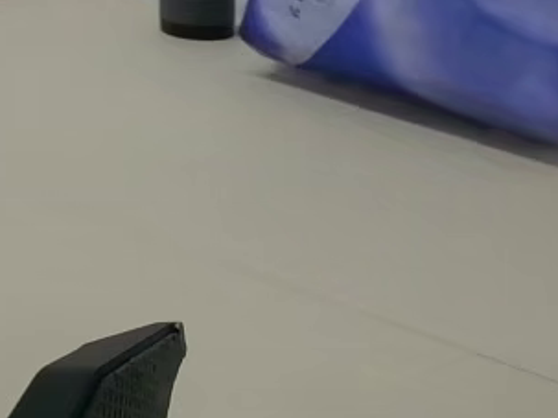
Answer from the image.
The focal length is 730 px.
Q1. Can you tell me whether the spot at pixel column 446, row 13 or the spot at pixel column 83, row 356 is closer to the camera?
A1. Looks like the spot at pixel column 83, row 356.

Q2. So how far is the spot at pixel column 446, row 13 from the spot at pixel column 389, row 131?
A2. Estimated: 7.8 cm.

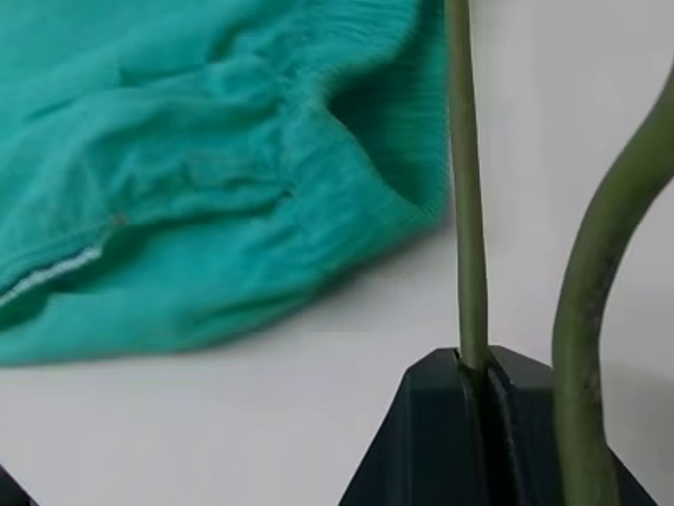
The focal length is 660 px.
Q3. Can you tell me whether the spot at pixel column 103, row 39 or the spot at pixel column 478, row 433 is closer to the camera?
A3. Looks like the spot at pixel column 478, row 433.

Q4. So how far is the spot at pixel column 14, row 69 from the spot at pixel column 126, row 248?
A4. Estimated: 7.7 cm.

